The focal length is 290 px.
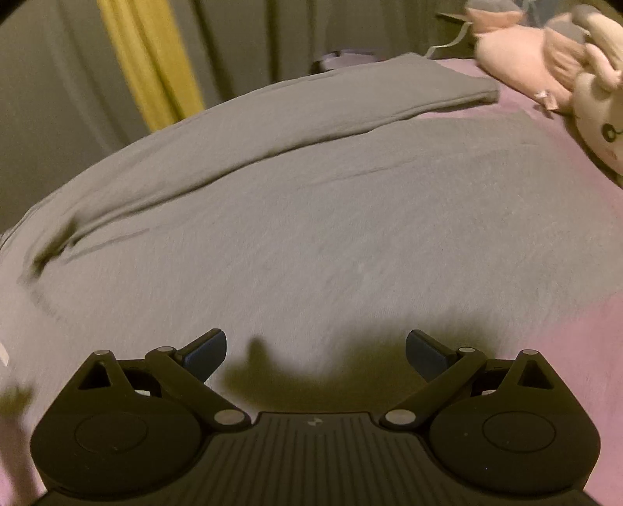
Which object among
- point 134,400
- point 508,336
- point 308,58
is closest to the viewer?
point 134,400

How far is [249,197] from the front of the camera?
24.5 centimetres

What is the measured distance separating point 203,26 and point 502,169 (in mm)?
1071

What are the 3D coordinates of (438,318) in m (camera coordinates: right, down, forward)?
(0.082, 0.038, 0.182)

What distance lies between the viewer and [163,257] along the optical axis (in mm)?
212

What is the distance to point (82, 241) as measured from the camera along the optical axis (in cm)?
21.3

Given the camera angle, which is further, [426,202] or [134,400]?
[426,202]

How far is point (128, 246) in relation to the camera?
0.216 m

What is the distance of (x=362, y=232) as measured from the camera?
221mm

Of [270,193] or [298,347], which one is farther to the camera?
[270,193]

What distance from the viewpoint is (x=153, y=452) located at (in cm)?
4.0

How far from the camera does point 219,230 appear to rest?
0.737ft

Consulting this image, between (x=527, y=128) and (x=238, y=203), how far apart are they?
1.232 feet

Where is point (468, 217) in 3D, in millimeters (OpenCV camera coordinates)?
(130, -39, 226)

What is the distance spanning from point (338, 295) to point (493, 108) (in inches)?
14.07

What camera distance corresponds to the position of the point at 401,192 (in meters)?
0.247

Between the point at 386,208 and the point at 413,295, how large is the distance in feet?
0.269

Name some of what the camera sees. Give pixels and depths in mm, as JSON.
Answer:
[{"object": "yellow strip", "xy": [152, 66], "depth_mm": 751}]
